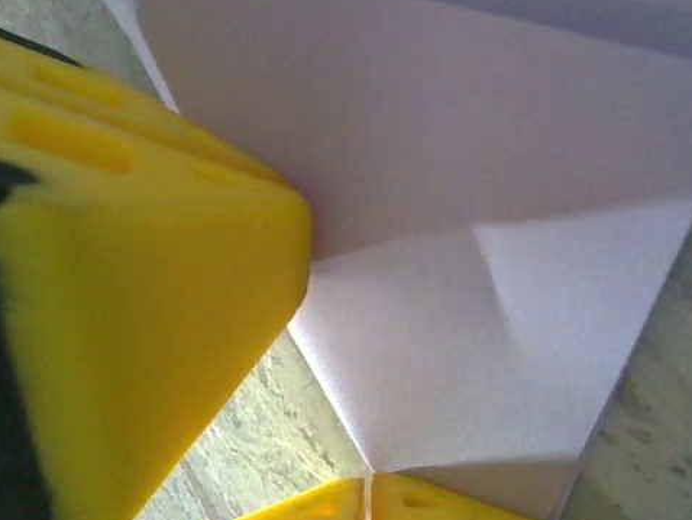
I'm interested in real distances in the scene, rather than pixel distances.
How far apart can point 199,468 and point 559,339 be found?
9.4cm

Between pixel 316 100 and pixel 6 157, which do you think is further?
pixel 316 100

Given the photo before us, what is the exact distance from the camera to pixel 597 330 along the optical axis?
6.2 centimetres

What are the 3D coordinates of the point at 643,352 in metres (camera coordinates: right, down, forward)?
(0.033, 0.010, 0.061)

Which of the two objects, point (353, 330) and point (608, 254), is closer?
point (608, 254)

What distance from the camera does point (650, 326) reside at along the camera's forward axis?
59mm

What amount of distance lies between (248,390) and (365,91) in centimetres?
6.3

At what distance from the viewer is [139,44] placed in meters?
0.097

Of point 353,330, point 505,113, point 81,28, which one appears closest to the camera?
point 505,113

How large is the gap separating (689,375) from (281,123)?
5.9cm

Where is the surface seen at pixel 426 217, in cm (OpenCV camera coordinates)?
(1.0, -0.5, 7.0)

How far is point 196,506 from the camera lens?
0.133 meters

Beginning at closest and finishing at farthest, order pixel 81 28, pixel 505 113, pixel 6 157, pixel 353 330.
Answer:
1. pixel 6 157
2. pixel 505 113
3. pixel 353 330
4. pixel 81 28

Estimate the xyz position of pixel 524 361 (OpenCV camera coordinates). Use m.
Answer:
(0.022, 0.012, 0.067)

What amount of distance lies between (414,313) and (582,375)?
22mm

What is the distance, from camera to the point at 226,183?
0.201 feet

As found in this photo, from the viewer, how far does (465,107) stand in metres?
0.064

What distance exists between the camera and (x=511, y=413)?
0.071 meters

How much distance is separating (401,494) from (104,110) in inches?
2.48

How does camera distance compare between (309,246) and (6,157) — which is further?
(309,246)

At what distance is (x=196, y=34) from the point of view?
3.38 inches

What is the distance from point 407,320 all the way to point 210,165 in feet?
0.107

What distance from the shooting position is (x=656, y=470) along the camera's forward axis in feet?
0.204
